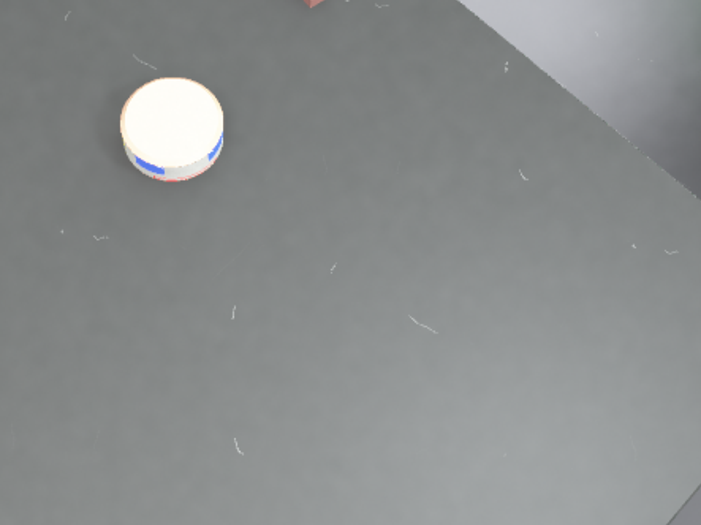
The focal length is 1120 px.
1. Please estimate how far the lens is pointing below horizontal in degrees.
~68°
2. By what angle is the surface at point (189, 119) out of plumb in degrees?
~90°
